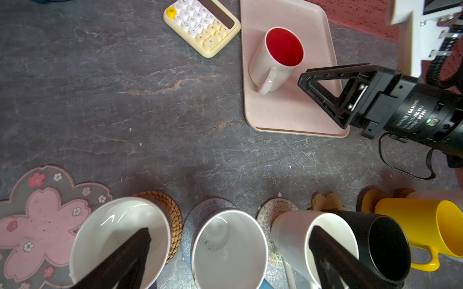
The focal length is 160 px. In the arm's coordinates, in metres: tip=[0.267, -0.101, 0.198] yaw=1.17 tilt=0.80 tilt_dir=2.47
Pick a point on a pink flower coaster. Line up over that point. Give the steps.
Pink flower coaster: pixel (49, 206)
Going straight down, the gripper lands at: (207, 219)
Offset right in the picture ≈ -0.200 m
Offset up in the picture ≈ 0.012 m
Picture right, in the arm's axes = (cos(yaw), sin(yaw)) = (cos(1.17), sin(1.17)) = (0.390, 0.921)
Picture up, in the arm's axes = (-sin(yaw), cos(yaw)) = (-0.921, 0.390)
Move = offset right × picture right + offset up × picture up = -0.200 × (0.390, 0.921) + 0.012 × (-0.921, 0.390) = (-0.089, -0.180) m
New position = tip + move = (0.267, -0.101) + (-0.089, -0.180) = (0.178, -0.281) m
Length of the move = √((-0.089)² + (-0.180)²) = 0.201 m
Lined up already (within 0.02 m)? 0.201 ≥ 0.02, so no
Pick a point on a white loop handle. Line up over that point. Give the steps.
White loop handle: pixel (264, 88)
Going straight down, the gripper lands at: (207, 219)
Offset right in the picture ≈ 0.116 m
Offset up in the picture ≈ 0.213 m
Picture right, in the arm's axes = (cos(yaw), sin(yaw)) = (cos(1.17), sin(1.17)) = (0.390, 0.921)
Picture up, in the arm's axes = (-sin(yaw), cos(yaw)) = (-0.921, 0.390)
Move = offset right × picture right + offset up × picture up = 0.116 × (0.390, 0.921) + 0.213 × (-0.921, 0.390) = (-0.151, 0.190) m
New position = tip + move = (0.267, -0.101) + (-0.151, 0.190) = (0.116, 0.089) m
Length of the move = √((-0.151)² + 0.190²) = 0.243 m
Lined up already (within 0.02 m)? 0.243 ≥ 0.02, so no
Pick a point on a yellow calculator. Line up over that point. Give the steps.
Yellow calculator: pixel (203, 22)
Going straight down, the gripper lands at: (207, 219)
Offset right in the picture ≈ -0.009 m
Offset up in the picture ≈ 0.346 m
Picture right, in the arm's axes = (cos(yaw), sin(yaw)) = (cos(1.17), sin(1.17)) = (0.390, 0.921)
Picture up, in the arm's axes = (-sin(yaw), cos(yaw)) = (-0.921, 0.390)
Move = offset right × picture right + offset up × picture up = -0.009 × (0.390, 0.921) + 0.346 × (-0.921, 0.390) = (-0.322, 0.127) m
New position = tip + move = (0.267, -0.101) + (-0.322, 0.127) = (-0.055, 0.026) m
Length of the move = √((-0.322)² + 0.127²) = 0.346 m
Lined up already (within 0.02 m)? 0.346 ≥ 0.02, so no
